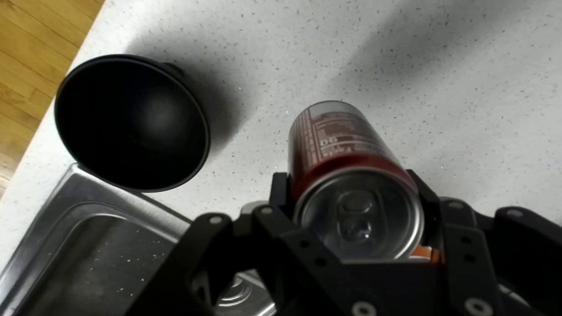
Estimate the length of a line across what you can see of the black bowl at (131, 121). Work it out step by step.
Real size ≈ 11.8 cm
Edges: (95, 58), (166, 189)
Apparent size = √((166 - 95)² + (189 - 58)²) = 149 px
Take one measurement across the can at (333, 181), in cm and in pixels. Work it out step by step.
Real size ≈ 5.0 cm
Edges: (289, 185), (408, 175)
Apparent size = √((408 - 289)² + (185 - 175)²) = 119 px
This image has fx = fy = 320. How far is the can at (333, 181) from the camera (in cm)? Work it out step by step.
Distance from the camera = focal length · real size / apparent size = 320 · 5.0 / 119 = 13.4 cm
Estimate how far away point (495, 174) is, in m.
0.365
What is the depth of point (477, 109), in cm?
32.3
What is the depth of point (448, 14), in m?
0.277
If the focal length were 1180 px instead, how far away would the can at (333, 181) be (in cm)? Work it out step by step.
Distance from the camera = focal length · real size / apparent size = 1180 · 5.0 / 119 = 49.6 cm
